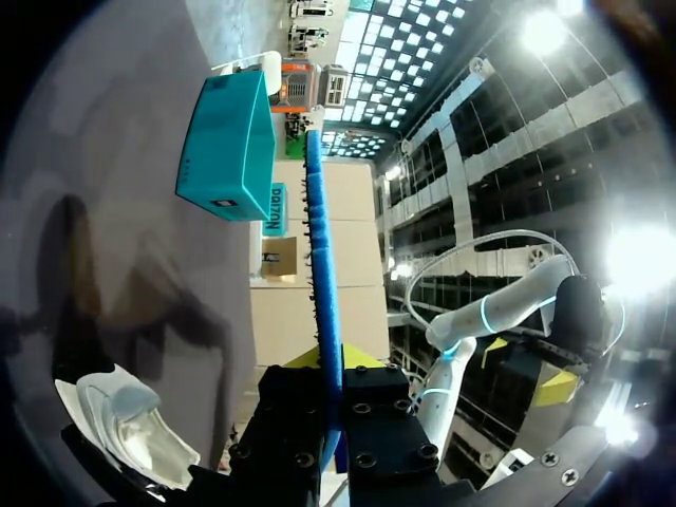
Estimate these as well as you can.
1. The spot at (443, 120) or the spot at (387, 237): which one is farther away from the camera?
the spot at (387, 237)
2. Need to know if the spot at (477, 408) is further from the camera than the spot at (415, 250). True or false?
false
3. Distance of the spot at (510, 138) from the lens? No need to be exact.
3.2 m
